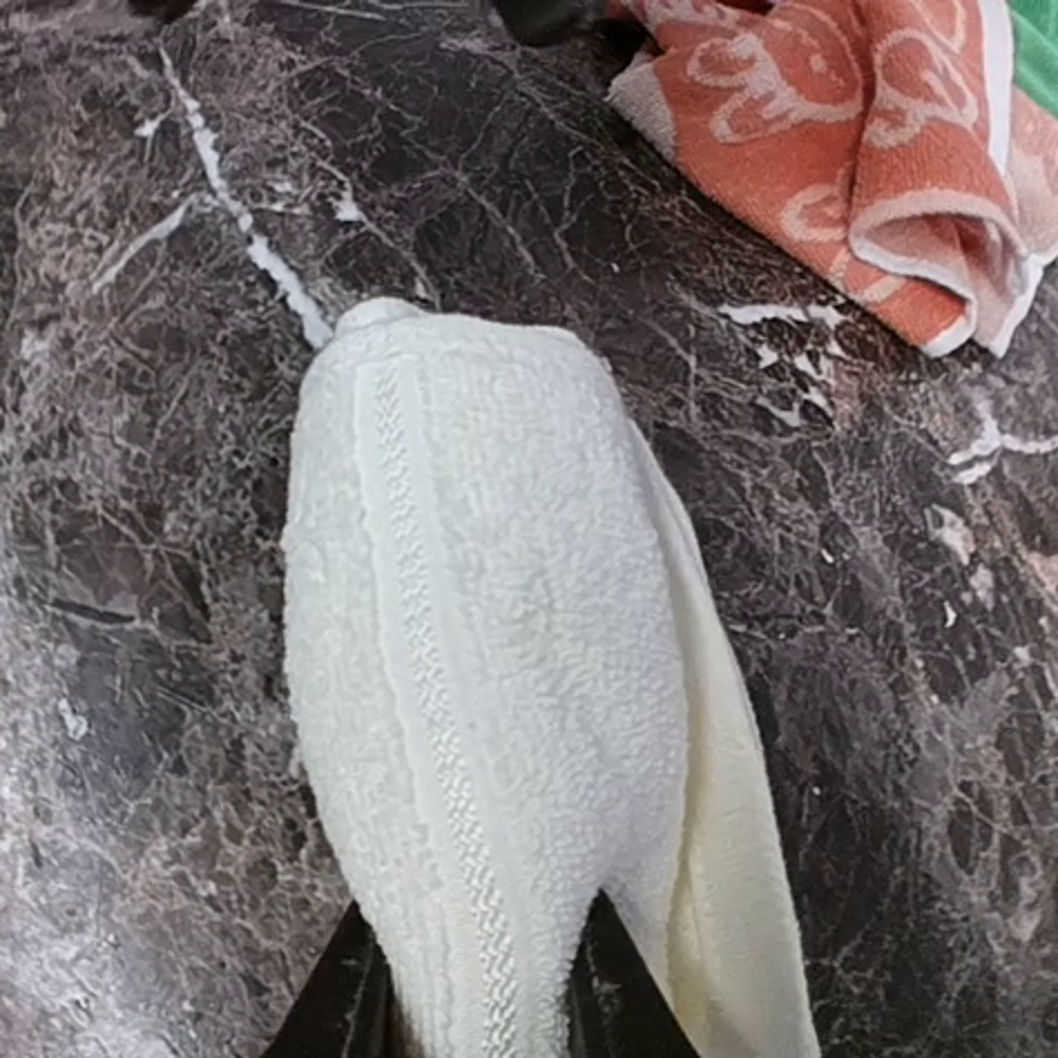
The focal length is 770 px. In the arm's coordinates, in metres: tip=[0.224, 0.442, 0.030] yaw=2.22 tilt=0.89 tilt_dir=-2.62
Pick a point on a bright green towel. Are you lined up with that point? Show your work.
Bright green towel: pixel (1047, 56)
Where the gripper would land if lowered straight down: (477, 925)
Error right in the picture: about 0.237 m
Error up in the picture: about 0.281 m
Picture right, in the arm's axes = (cos(yaw), sin(yaw)) = (cos(2.22), sin(2.22)) = (-0.605, 0.797)
Picture up, in the arm's axes = (-sin(yaw), cos(yaw)) = (-0.797, -0.605)
Move = error right * picture right + error up * picture up = 0.237 * (-0.605, 0.797) + 0.281 * (-0.797, -0.605) = (-0.367, 0.019) m
Target = tip + move = (0.224, 0.442) + (-0.367, 0.019) = (-0.143, 0.461) m
Distance to move = sqrt((-0.367)^2 + 0.019^2) = 0.367 m
Lined up (within 0.02 m)? 0.367 >= 0.02, so no
